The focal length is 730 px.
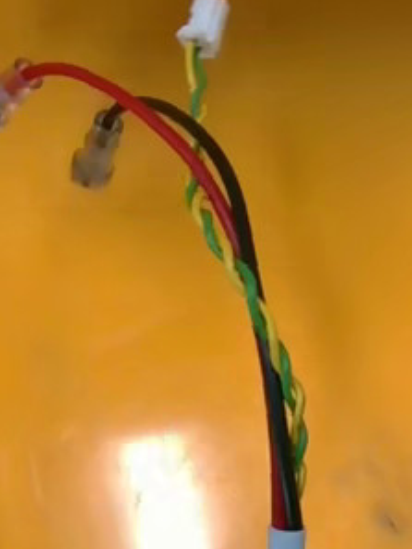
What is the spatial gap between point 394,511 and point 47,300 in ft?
0.314

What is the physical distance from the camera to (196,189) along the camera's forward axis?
0.519ft

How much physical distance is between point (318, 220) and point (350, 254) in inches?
0.40

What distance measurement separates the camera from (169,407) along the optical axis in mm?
170

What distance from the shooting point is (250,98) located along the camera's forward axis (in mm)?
155

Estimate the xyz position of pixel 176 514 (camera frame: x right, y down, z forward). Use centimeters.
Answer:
(-0.7, 5.9, 17.6)

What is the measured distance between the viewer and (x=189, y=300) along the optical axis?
0.165 metres

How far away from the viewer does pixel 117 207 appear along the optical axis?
6.39 inches

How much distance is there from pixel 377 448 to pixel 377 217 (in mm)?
54

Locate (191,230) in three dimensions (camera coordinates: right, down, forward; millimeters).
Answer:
(-3, -9, 161)

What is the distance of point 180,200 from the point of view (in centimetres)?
16.1

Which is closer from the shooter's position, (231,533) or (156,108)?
(156,108)

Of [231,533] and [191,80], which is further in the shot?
[231,533]

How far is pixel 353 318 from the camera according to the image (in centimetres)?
16.2

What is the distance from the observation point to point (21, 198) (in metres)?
0.164

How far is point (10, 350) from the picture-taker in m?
0.171

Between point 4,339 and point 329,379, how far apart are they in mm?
75

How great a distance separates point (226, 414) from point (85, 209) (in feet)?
0.184

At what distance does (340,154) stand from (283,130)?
13 millimetres

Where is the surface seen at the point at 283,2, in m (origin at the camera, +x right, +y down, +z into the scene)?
(0.016, -0.055, 0.150)

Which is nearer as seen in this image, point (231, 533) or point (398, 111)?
point (398, 111)
